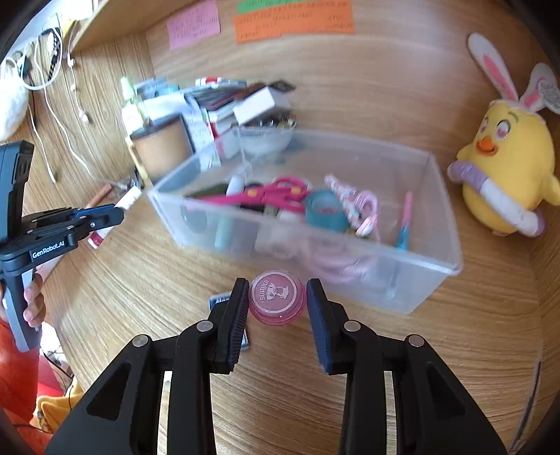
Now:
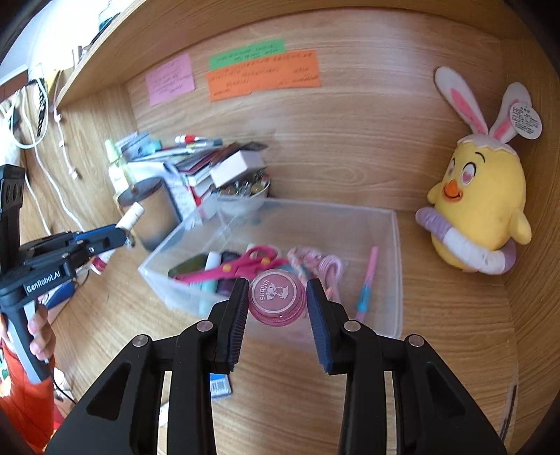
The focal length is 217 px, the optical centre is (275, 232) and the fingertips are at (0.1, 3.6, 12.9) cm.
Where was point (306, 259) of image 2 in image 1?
[340, 193]
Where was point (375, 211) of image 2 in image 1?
[413, 152]
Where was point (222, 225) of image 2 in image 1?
[243, 161]
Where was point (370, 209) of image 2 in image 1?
[408, 149]
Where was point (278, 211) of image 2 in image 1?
[306, 149]
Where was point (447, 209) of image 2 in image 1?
[482, 161]
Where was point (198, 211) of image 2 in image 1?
[215, 146]
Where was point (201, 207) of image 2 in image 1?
[220, 140]
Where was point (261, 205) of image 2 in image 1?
[287, 146]
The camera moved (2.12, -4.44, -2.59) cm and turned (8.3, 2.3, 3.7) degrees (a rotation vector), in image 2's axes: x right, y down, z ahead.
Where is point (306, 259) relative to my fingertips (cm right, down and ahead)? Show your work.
Match in image 1: (340, 193)
Lens distortion: small
Corrected for the turn = (340, 193) rotated by (-8.3, -2.3, -3.7) degrees = (328, 221)
Shift in y = 221 − 259 = -38 px
Pixels from centre = 221 − 232 = -11 px
Depth = (focal length × move down − pixels from centre × move ahead) ÷ shift = (217 × (-4.44) − (-11) × (-2.59)) ÷ (-38) = (-963.48 − 28.49) ÷ (-38) = -991.97 ÷ (-38) = 26.1 cm
Right of the camera = (x − centre x) × depth ÷ focal length = (306 − 275) × 26.1 ÷ 217 = 3.7 cm
Down from the camera = (y − centre y) × depth ÷ focal length = (259 − 232) × 26.1 ÷ 217 = 3.2 cm
Offset = (right, down, depth) − fingertips = (3.7, 3.2, 26.1) − (0.1, 3.6, 12.9) = (3.6, -0.4, 13.2) cm
Between the fingers? no
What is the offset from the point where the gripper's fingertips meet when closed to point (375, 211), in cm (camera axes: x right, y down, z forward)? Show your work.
Match in image 1: (413, 152)
Lens distortion: too large to triangulate
Estimated depth ≈ 23.3 cm
Right of the camera ≈ 11.6 cm
Down from the camera ≈ -2.4 cm
Offset = (right, down, depth) − fingertips = (11.6, -2.4, 23.3) − (0.1, 3.6, 12.9) = (11.5, -6.0, 10.4) cm
Between the fingers? no
